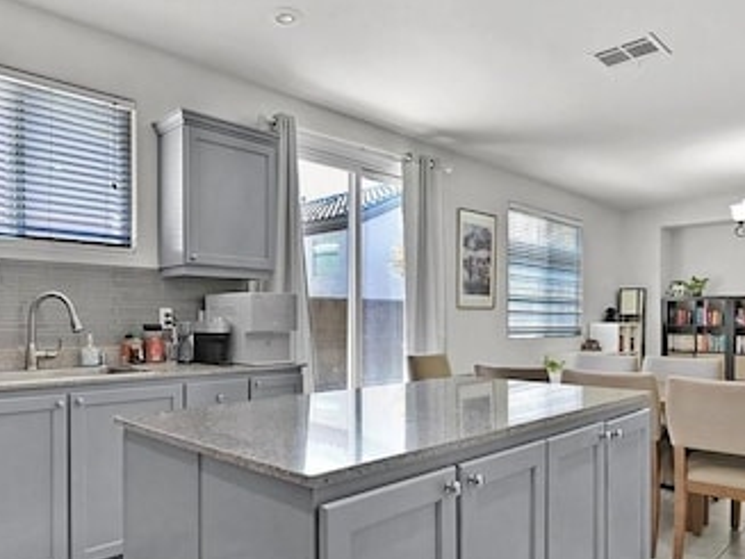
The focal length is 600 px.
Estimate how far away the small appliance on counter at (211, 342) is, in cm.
337.2
